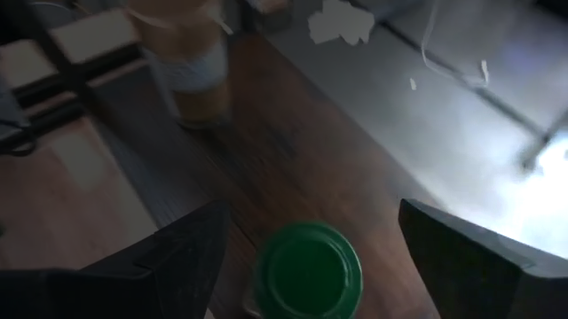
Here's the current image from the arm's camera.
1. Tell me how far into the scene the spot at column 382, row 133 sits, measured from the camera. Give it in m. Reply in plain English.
The distance from the camera to the spot at column 382, row 133 is 1.450 meters.
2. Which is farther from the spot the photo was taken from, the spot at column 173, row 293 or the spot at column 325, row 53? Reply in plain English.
Of the spot at column 173, row 293 and the spot at column 325, row 53, the more remote from the camera is the spot at column 325, row 53.
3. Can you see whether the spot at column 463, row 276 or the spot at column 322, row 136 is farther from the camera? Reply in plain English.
From the camera's viewpoint, the farther of the spot at column 463, row 276 and the spot at column 322, row 136 is the spot at column 322, row 136.
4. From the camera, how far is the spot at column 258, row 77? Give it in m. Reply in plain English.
The range from the camera to the spot at column 258, row 77 is 0.306 meters.
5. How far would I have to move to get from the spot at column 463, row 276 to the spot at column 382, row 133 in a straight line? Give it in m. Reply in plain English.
A straight line from the spot at column 463, row 276 to the spot at column 382, row 133 would be 1.457 meters long.
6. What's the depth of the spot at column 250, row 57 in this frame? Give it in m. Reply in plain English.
From where the picture was taken, the spot at column 250, row 57 is about 0.318 meters away.
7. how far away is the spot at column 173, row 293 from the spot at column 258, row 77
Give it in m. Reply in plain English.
The spot at column 258, row 77 and the spot at column 173, row 293 sit about 0.269 meters from each other.
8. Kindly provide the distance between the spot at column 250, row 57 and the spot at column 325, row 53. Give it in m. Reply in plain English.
Going straight from the spot at column 250, row 57 to the spot at column 325, row 53 covers 1.498 meters.
